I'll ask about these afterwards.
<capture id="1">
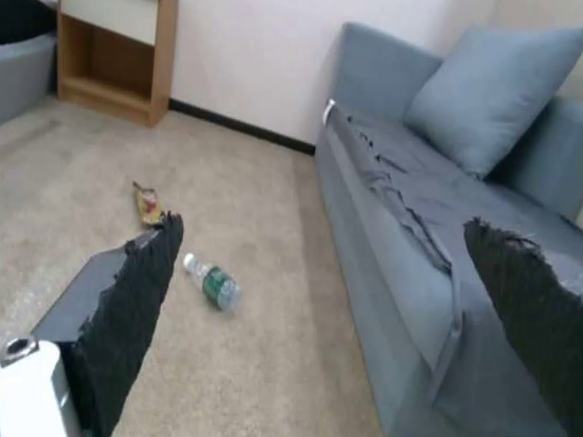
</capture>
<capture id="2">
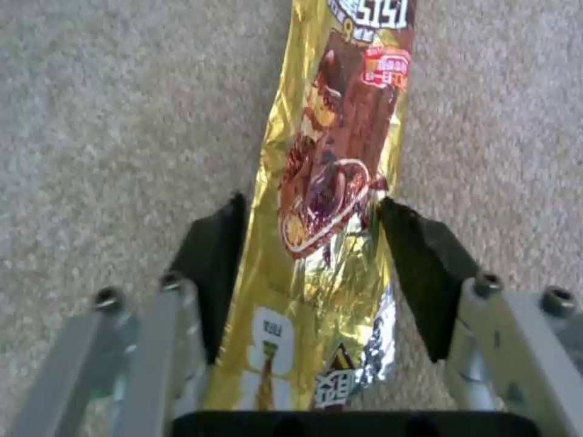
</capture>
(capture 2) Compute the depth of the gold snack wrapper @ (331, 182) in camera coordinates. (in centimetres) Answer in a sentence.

The estimated depth of the gold snack wrapper @ (331, 182) from the camera is 12.0 cm.

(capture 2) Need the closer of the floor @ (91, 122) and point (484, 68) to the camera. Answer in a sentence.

In the depth comparison of the floor @ (91, 122) and point (484, 68), the closer one is the floor @ (91, 122).

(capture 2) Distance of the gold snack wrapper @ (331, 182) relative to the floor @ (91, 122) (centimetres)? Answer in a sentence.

distance from the floor @ (91, 122) to the gold snack wrapper @ (331, 182) is roughly 9.9 cm

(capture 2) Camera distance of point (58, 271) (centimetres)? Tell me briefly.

The distance from the camera to point (58, 271) is 10.4 cm.

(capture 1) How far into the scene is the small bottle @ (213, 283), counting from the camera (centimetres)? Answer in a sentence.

Relative to the camera, the small bottle @ (213, 283) sits at a depth of 82.5 cm.

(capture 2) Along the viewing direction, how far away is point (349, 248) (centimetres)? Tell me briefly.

The distance between the lens and point (349, 248) is 11.7 cm.

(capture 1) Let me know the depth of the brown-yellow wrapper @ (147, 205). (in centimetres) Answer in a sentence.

The camera sees the brown-yellow wrapper @ (147, 205) at a depth of 107.9 cm.

